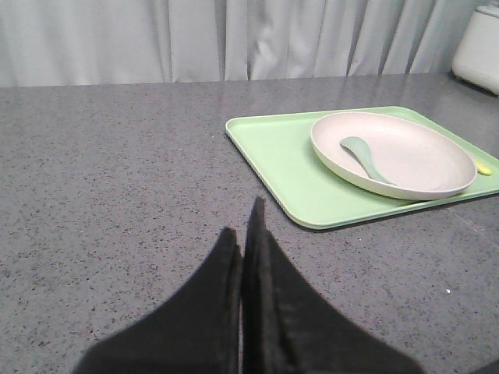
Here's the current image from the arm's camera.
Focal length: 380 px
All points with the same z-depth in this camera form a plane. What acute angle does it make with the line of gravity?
34°.
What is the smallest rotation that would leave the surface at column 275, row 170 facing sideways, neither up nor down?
89°.
